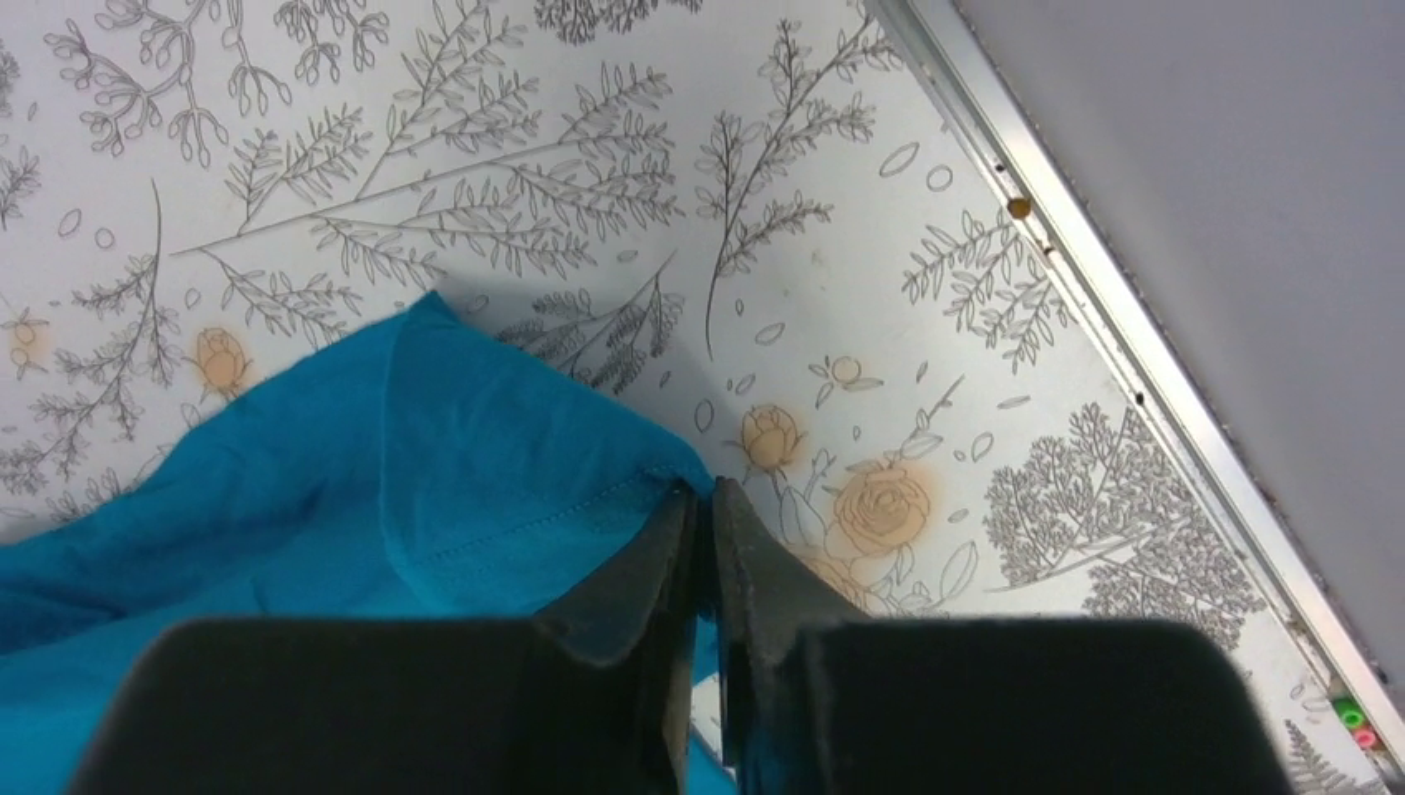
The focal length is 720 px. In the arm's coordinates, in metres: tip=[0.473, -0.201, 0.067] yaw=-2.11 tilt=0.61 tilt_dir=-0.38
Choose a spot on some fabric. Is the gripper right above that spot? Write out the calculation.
Fabric: at (416, 481)
Where the gripper would land: (731, 413)
Gap right in the picture ≈ -0.076 m
Gap up in the picture ≈ -0.008 m
Picture right, in the arm's axes = (cos(yaw), sin(yaw)) = (cos(-2.11), sin(-2.11)) = (-0.513, -0.858)
Picture up, in the arm's axes = (-sin(yaw), cos(yaw)) = (0.858, -0.513)
Move = gap right × picture right + gap up × picture up = -0.076 × (-0.513, -0.858) + (-0.008) × (0.858, -0.513) = (0.032, 0.069) m
Target = tip + move = (0.473, -0.201) + (0.032, 0.069) = (0.505, -0.132) m
Distance to move = √(0.032² + 0.069²) = 0.076 m
Lined up (within 0.02 m)? 0.076 ≥ 0.02, so no
